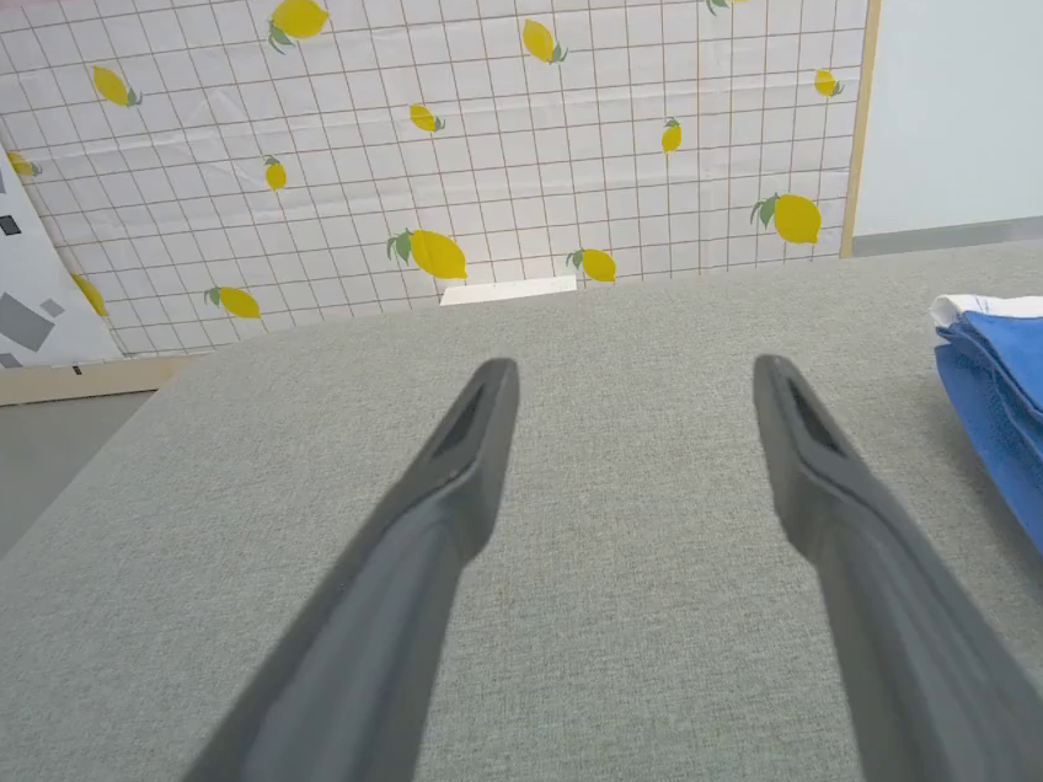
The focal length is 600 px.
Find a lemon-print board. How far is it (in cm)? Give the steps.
Pixel: (467, 98)
Edges: (18, 155), (864, 33)
Size in pixels = sqrt((864 - 18)**2 + (155 - 33)**2) = 855 px
Real size ~ 122.9 cm
Distance from the camera = focal length * real size / size in pixels = 600 * 122.9 / 855 = 86.2 cm
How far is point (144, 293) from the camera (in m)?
0.950
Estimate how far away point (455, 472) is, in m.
0.079
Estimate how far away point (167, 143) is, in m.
0.838
